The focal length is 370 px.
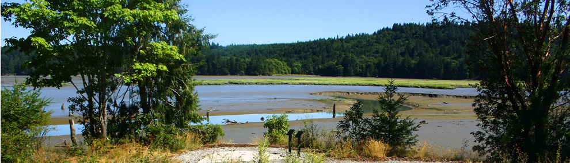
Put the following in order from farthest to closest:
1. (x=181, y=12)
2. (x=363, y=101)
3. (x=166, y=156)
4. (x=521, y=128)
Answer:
(x=363, y=101), (x=181, y=12), (x=521, y=128), (x=166, y=156)

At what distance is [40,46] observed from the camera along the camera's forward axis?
9.88 metres

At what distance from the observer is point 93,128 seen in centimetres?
1226

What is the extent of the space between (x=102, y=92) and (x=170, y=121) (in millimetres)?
3185

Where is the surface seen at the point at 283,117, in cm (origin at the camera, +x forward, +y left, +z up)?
(1470, 6, -143)

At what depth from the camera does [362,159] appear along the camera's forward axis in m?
10.5

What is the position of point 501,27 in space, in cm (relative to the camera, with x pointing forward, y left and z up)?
(1237, -723, 182)

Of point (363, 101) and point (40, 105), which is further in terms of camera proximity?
point (363, 101)

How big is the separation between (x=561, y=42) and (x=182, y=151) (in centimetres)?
1300

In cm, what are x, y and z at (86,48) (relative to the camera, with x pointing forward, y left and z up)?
(1091, 587, 98)

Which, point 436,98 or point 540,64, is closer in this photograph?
point 540,64

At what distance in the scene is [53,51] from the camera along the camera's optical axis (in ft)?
33.1

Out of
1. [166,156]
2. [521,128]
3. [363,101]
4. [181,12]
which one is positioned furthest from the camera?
[363,101]

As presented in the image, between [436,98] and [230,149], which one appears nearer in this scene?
[230,149]

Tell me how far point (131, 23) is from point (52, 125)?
1662 centimetres

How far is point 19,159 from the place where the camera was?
844 cm

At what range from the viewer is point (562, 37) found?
40.0ft

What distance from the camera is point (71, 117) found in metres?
27.1

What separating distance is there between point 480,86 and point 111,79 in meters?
12.9

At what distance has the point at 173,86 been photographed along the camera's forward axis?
45.6 ft

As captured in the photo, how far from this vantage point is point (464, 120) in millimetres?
29094

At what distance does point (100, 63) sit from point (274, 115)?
6.62m

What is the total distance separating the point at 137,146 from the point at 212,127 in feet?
15.3
